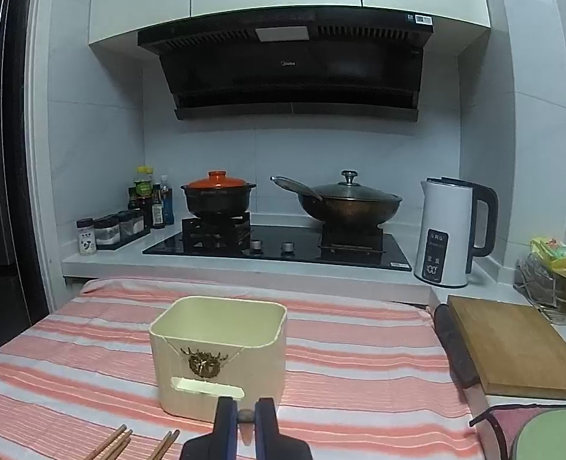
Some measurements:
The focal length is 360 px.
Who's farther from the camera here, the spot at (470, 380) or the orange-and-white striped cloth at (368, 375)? the orange-and-white striped cloth at (368, 375)
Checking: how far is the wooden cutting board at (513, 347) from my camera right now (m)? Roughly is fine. about 0.46 m
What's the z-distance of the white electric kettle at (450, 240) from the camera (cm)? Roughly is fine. about 76 cm
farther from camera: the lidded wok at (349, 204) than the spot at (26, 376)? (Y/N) Y
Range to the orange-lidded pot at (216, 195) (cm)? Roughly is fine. about 109 cm
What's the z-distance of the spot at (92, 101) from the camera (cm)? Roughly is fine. about 107 cm
